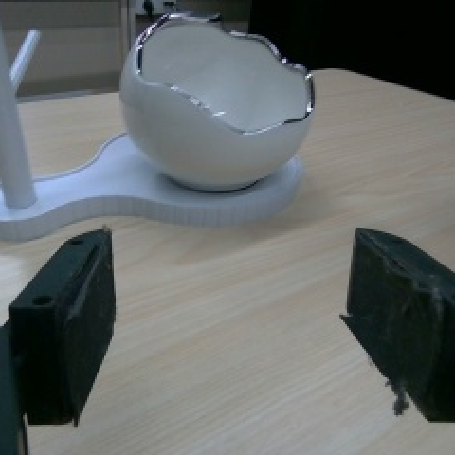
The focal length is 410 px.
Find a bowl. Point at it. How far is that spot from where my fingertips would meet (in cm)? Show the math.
Where the fingertips would meet: at (238, 251), depth ≈ 11.2 cm
Bowl: at (218, 99), depth ≈ 33.6 cm
Ahead = object depth - fingertip depth = 33.6 - 11.2 = 22.4 cm
Right of the fingertips ≈ 0.6 cm
Down from the fingertips ≈ -11.1 cm
Total distance = √(ahead² + right² + down²) = √(22.4² + 0.6² + (-11.1)²) = 25.0 cm
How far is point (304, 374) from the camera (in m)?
0.18
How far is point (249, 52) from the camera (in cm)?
31.7
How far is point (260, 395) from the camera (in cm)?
16.9
